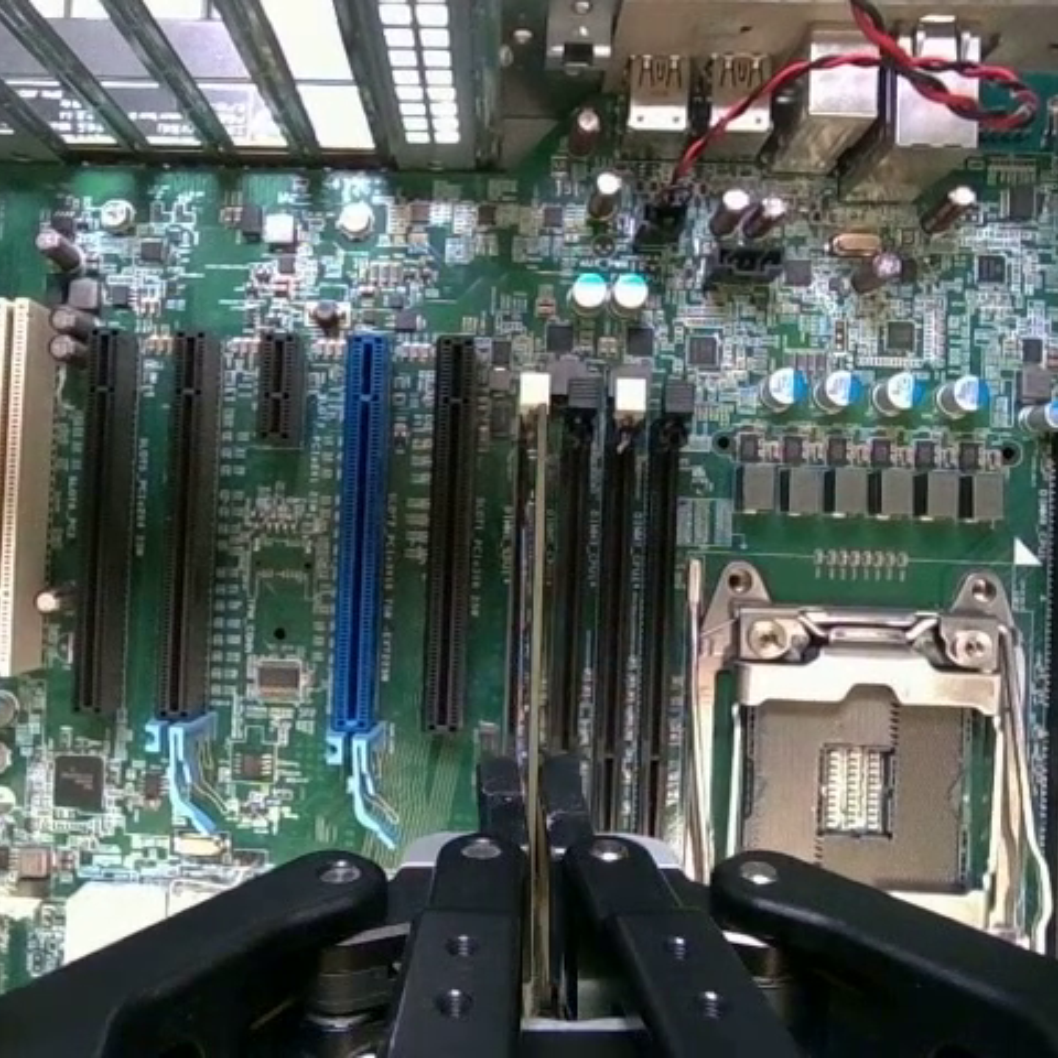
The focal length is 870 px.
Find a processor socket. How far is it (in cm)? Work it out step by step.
Position in the image: (856, 752)
Edge pixels: (689, 746), (1026, 758)
Span in the image = √((1026 - 689)² + (758 - 746)²) = 337 px
True span ≈ 7.6 cm
Distance = focal length × true span / span in the image = 870 × 7.6 / 337 = 19.6 cm
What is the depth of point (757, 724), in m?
0.198
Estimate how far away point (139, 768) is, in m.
0.206
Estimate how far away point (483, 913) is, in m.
0.094
